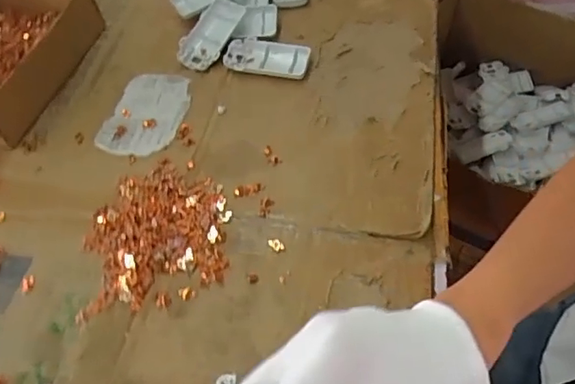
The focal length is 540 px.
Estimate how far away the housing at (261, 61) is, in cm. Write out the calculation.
Endpoints: (224, 54), (309, 65)
Real span ≈ 10.0 cm
Span in the image = √((309 − 224)² + (65 − 54)²) = 86 px
Depth = focal length × real span ÷ span in the image = 540 × 10.0 ÷ 86 = 62.8 cm
